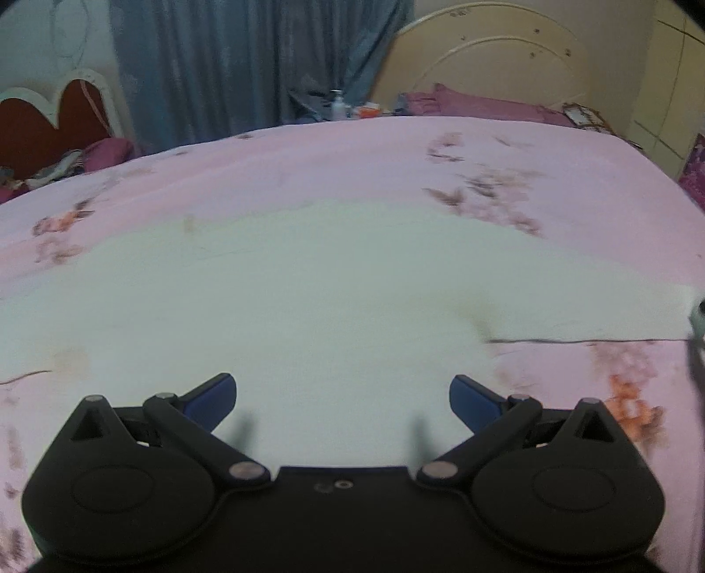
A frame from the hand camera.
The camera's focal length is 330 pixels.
What is the true 3D distance from pixel (x=284, y=399) to pixel (x=390, y=336)?
(a) 8.9 cm (b) 4.5 cm (c) 2.3 cm
=> a
What distance is pixel (x=165, y=185) from the camera at?
(a) 37.9 cm (b) 20.4 cm
=> a
Checking: how far is pixel (x=390, y=336) from my camera right now?
(a) 110.0 cm (b) 51.5 cm (c) 24.1 cm
=> c
Pixel (x=602, y=303) or pixel (x=358, y=49): which one is nearer the camera?
(a) pixel (x=602, y=303) (b) pixel (x=358, y=49)
=> a
From where this photo was taken, how far away is pixel (x=139, y=161)?
(a) 18.9 cm (b) 43.6 cm (c) 28.7 cm
=> b
the depth at pixel (x=484, y=277)?
(a) 61.3 cm (b) 28.3 cm
=> b
